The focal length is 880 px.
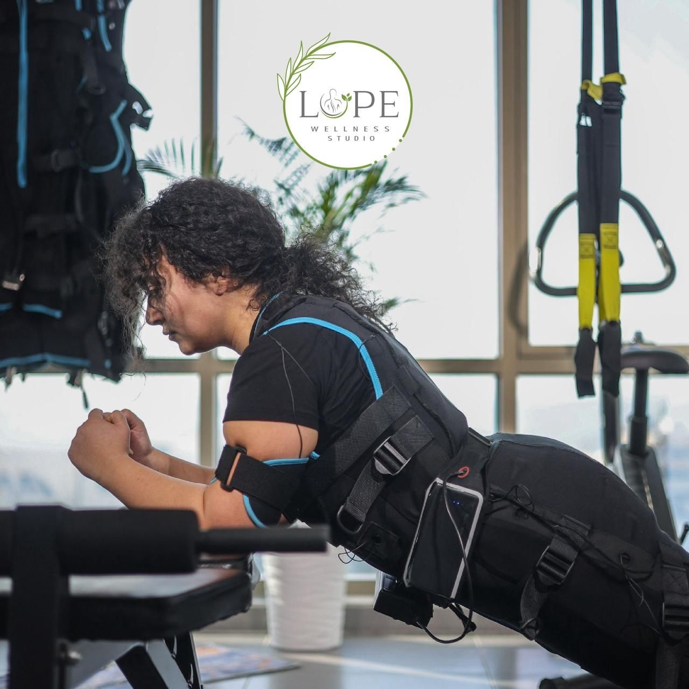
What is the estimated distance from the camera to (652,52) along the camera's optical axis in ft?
10.8

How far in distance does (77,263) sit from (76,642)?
2105mm

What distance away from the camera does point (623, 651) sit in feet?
3.87

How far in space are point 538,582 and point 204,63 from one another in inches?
105

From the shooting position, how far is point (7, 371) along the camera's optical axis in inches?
103

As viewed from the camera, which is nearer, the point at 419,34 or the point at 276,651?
the point at 276,651

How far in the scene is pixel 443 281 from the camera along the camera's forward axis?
10.8 feet

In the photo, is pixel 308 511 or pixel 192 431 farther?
pixel 192 431

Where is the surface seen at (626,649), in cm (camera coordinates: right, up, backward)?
(38, -41, -118)

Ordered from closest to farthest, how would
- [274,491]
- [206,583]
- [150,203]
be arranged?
1. [206,583]
2. [274,491]
3. [150,203]

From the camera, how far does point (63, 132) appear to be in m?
2.64

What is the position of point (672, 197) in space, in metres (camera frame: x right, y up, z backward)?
(1.21, 0.54, -3.25)

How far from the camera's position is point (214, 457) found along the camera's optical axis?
10.6ft

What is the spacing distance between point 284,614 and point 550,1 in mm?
2416

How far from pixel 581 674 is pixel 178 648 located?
1319mm

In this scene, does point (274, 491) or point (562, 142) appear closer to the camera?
point (274, 491)

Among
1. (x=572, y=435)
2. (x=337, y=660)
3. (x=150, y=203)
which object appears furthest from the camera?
(x=572, y=435)

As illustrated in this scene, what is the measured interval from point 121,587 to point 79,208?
2079 millimetres

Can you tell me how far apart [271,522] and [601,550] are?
0.43 meters

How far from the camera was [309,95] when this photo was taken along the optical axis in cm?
286

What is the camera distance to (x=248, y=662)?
262cm

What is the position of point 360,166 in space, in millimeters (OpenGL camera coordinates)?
(55, 593, -2928)

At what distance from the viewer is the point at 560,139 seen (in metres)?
3.29
